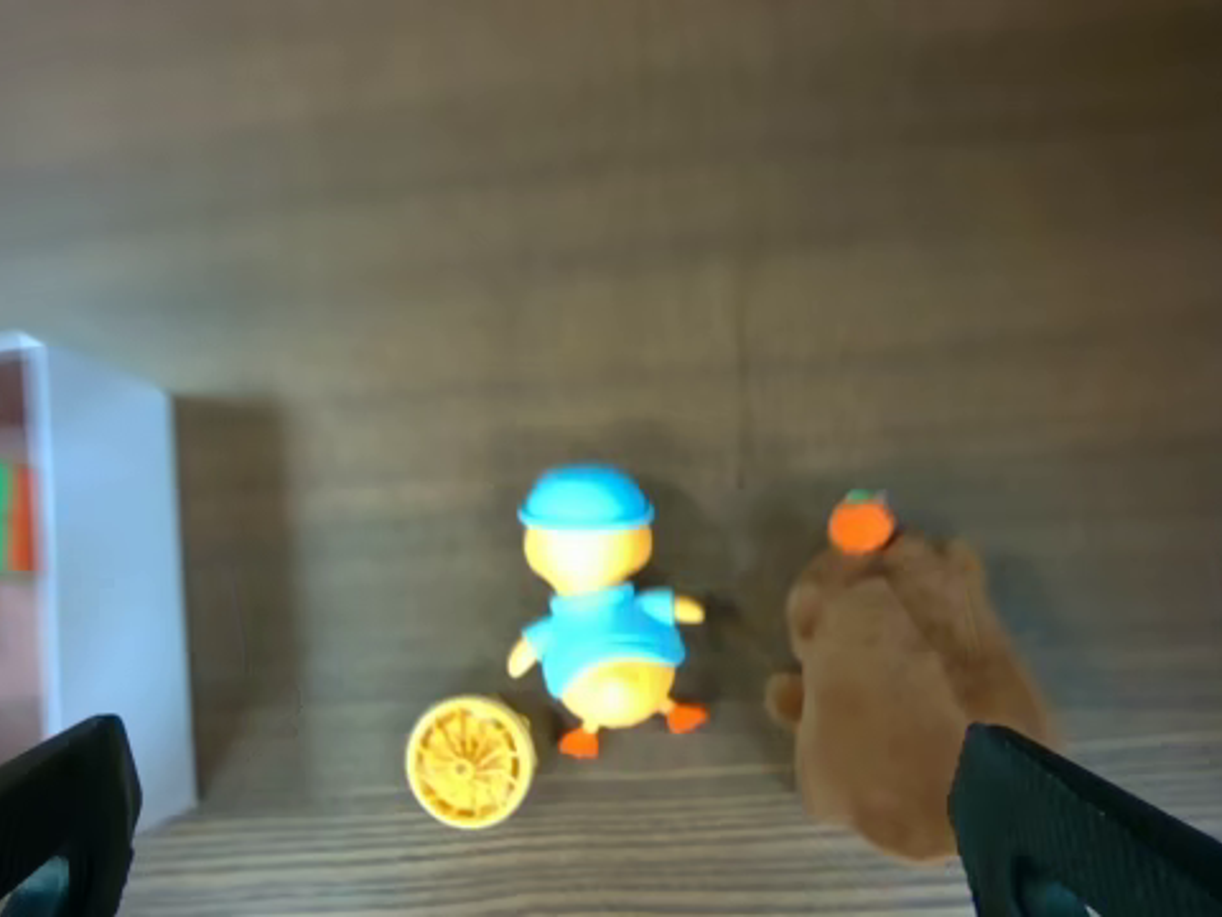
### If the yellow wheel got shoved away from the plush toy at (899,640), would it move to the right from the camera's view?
no

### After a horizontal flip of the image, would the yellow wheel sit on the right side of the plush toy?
yes

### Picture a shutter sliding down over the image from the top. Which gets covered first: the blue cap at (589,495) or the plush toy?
the blue cap

